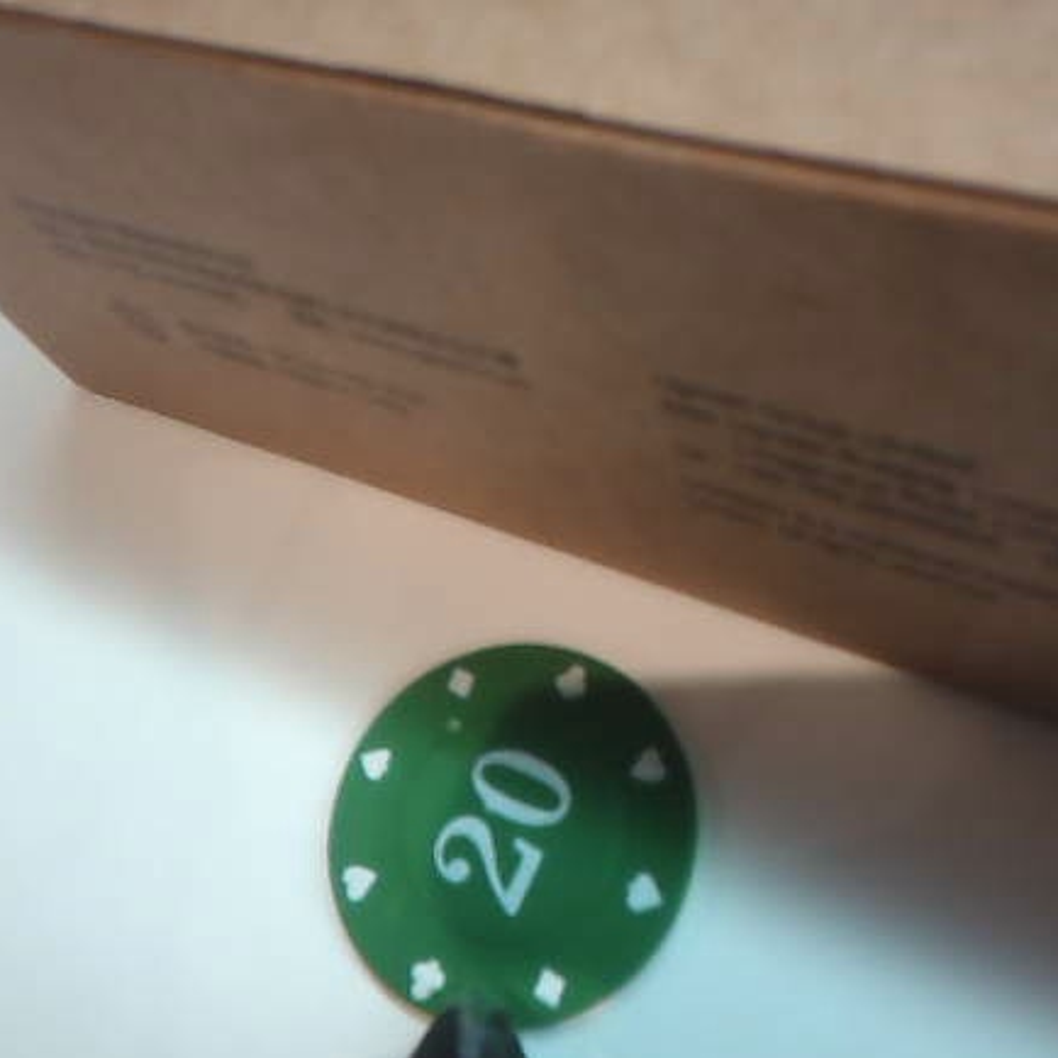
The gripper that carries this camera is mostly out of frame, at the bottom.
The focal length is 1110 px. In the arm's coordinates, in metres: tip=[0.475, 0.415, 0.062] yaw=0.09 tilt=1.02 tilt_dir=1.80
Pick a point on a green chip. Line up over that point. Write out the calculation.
Green chip: pixel (510, 832)
Spot straight below the gripper: (513, 1024)
Gap right in the image ≈ -0.001 m
Gap up in the image ≈ 0.018 m
Image right, in the arm's axes = (cos(yaw), sin(yaw)) = (cos(0.09), sin(0.09)) = (0.996, 0.090)
Image up, in the arm's axes = (-sin(yaw), cos(yaw)) = (-0.090, 0.996)
Move = gap right * image right + gap up * image up = -0.001 * (0.996, 0.090) + 0.018 * (-0.090, 0.996) = (-0.003, 0.018) m
Target = tip + move = (0.475, 0.415) + (-0.003, 0.018) = (0.472, 0.433) m
Length of the move = sqrt((-0.003)^2 + 0.018^2) = 0.018 m
Already lined up (within 0.02 m)? 0.018 < 0.02, so yes
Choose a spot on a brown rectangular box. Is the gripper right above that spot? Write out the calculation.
Brown rectangular box: pixel (761, 369)
Spot straight below the gripper: (513, 1024)
Gap right in the image ≈ 0.029 m
Gap up in the image ≈ 0.037 m
Image right, in the arm's axes = (cos(yaw), sin(yaw)) = (cos(0.09), sin(0.09)) = (0.996, 0.090)
Image up, in the arm's axes = (-sin(yaw), cos(yaw)) = (-0.090, 0.996)
Move = gap right * image right + gap up * image up = 0.029 * (0.996, 0.090) + 0.037 * (-0.090, 0.996) = (0.026, 0.039) m
Target = tip + move = (0.475, 0.415) + (0.026, 0.039) = (0.501, 0.454) m
Length of the move = sqrt(0.026^2 + 0.039^2) = 0.047 m
Lined up (within 0.02 m)? 0.047 >= 0.02, so no
